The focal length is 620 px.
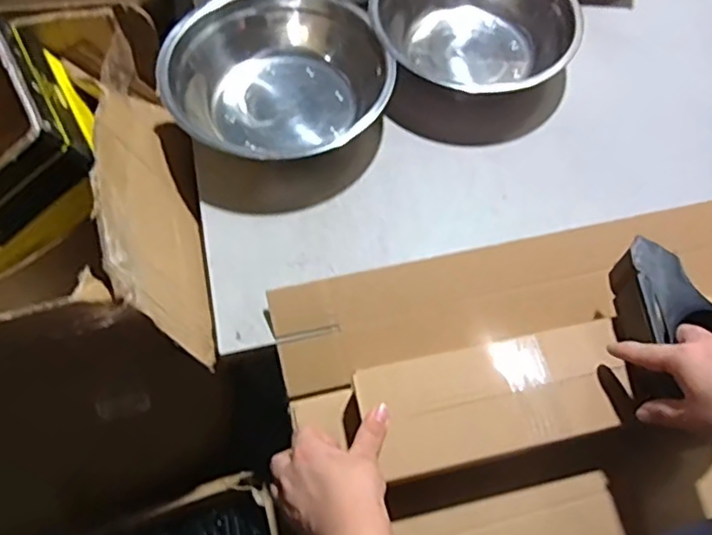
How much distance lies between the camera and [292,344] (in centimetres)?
61.5

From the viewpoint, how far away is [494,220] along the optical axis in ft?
2.23

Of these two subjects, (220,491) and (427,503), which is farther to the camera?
(220,491)

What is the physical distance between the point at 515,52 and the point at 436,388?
0.49 m

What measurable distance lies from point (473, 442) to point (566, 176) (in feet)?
1.17

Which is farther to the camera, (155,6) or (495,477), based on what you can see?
(155,6)

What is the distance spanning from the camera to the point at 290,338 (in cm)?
61.6

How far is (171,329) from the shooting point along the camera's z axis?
55.8 cm

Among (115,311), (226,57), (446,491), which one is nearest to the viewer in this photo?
(115,311)

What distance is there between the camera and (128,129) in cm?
67.1

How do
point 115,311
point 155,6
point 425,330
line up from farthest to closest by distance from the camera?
point 155,6 → point 425,330 → point 115,311

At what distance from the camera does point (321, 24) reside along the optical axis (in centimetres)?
75.3

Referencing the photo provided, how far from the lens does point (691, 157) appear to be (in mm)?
729

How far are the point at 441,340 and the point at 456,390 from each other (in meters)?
0.08

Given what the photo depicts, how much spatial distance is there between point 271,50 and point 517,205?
0.34 metres

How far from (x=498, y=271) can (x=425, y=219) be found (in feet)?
0.32

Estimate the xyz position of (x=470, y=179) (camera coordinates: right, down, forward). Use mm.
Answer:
(133, -101, 702)

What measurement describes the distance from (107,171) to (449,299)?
1.149 feet

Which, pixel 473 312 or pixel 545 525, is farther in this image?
pixel 473 312

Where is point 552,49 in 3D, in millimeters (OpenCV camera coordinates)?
(262, -290, 806)

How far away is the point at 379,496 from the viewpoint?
1.503 ft

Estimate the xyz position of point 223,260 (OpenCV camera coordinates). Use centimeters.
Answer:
(-13.8, -0.7, 66.8)

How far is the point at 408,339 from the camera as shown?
62.4 cm
